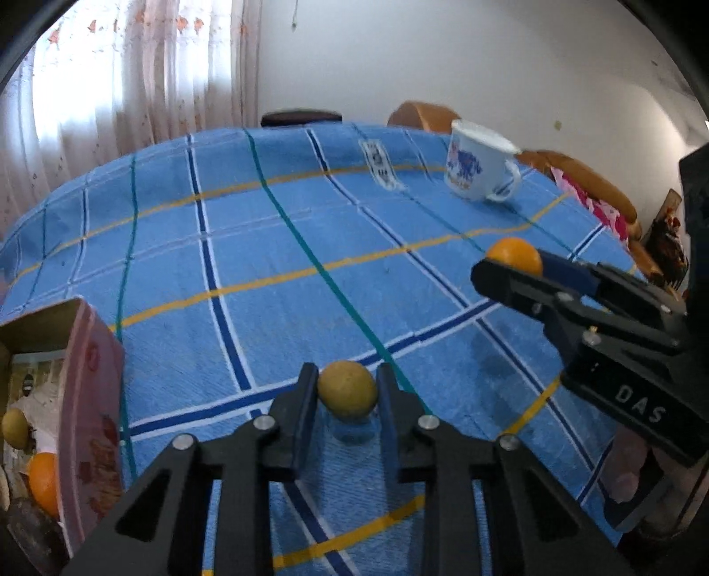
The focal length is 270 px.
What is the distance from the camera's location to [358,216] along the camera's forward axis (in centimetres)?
25.1

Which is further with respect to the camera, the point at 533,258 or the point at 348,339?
the point at 348,339

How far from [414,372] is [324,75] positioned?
2.479 metres

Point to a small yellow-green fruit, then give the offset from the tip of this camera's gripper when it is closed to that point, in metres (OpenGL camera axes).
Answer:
(347, 390), offset (0.000, 0.000, 0.027)

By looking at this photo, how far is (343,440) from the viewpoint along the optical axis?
4.59 inches

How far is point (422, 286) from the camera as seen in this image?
0.633ft

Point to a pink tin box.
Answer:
(91, 399)

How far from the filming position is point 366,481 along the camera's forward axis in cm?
10.3

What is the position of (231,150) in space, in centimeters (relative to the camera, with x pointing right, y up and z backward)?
(-13.6, 17.9, -26.2)

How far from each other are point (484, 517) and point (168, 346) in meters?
0.193

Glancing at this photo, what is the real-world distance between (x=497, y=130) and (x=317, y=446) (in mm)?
2769

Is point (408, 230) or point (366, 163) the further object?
point (366, 163)

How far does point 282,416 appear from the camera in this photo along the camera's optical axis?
0.083 metres

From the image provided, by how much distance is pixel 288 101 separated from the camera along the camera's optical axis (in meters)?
1.840

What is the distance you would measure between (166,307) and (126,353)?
0.044 meters

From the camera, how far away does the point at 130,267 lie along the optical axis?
176mm

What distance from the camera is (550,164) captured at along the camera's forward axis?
1.670m

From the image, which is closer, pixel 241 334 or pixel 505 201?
pixel 241 334

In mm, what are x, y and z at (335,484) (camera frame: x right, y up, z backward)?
(-5, -81, -101)

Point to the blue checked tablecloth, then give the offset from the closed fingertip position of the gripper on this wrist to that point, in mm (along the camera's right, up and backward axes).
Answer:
(275,248), offset (-56, 78, -75)
